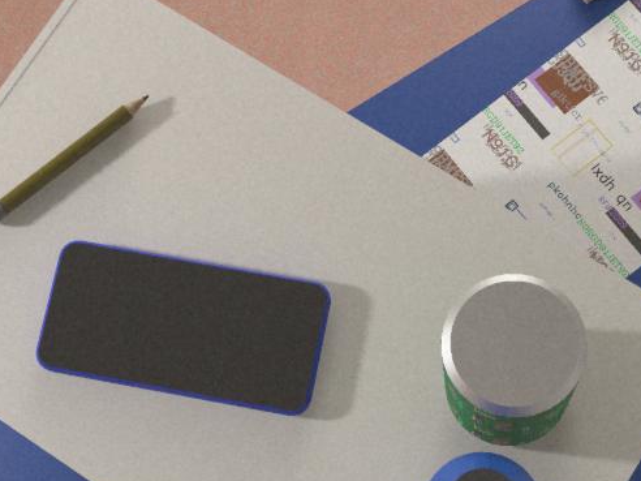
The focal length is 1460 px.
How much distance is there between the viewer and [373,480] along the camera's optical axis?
76.8 cm

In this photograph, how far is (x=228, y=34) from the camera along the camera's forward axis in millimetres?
2460

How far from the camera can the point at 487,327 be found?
25.95 inches

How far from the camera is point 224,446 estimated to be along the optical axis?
2.561ft

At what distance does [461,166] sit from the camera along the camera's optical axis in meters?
1.383

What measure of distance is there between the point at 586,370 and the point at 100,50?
33.1cm

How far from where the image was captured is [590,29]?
4.608ft

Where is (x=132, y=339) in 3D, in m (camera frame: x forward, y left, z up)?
(0.792, 0.102, -0.054)

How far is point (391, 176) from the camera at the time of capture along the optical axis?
2.655 ft

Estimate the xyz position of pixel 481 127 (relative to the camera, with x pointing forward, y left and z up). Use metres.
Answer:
(1.391, -0.154, 0.108)

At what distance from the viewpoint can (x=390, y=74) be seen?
241.3cm

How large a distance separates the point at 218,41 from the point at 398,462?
26.2 cm

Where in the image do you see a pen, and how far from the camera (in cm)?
(63,160), 82.1 cm
